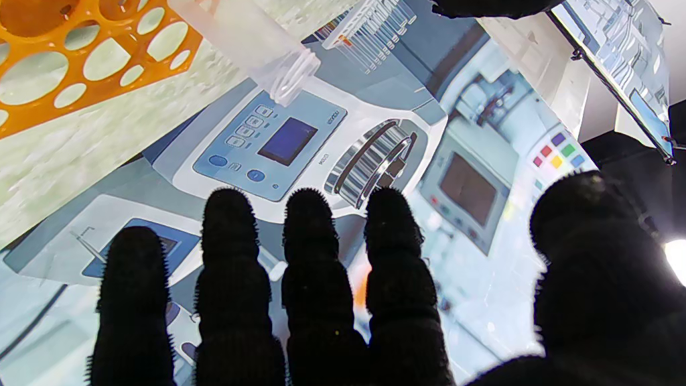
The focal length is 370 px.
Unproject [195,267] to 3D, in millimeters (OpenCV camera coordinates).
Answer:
(-230, 115, 554)

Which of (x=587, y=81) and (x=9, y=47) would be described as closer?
(x=9, y=47)

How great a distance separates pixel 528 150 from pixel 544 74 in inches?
64.91

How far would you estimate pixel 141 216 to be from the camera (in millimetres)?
543

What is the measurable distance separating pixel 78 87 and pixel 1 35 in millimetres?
52

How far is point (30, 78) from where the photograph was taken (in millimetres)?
141

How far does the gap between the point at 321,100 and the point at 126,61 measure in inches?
27.38

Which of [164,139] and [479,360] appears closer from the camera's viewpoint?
[164,139]

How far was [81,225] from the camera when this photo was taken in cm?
49.6

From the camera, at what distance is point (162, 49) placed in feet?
0.667

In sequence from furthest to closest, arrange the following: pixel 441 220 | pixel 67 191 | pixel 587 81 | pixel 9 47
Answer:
pixel 587 81 → pixel 441 220 → pixel 67 191 → pixel 9 47

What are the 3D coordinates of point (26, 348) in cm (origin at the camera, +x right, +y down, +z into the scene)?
(-38.8, 19.0, 41.5)

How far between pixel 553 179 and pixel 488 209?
44.1cm

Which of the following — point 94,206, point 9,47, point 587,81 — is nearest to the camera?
point 9,47

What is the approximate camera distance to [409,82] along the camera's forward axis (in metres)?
1.114

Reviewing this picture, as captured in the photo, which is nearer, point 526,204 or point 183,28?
point 183,28

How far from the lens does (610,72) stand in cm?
164.4

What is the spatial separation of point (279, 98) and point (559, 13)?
1.805 meters

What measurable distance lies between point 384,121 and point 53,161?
0.751 m

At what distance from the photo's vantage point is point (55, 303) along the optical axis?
44.8 cm

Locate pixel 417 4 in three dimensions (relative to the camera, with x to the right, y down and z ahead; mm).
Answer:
(236, -599, 1208)

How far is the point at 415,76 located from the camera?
3.808 ft

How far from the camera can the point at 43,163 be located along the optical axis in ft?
0.949
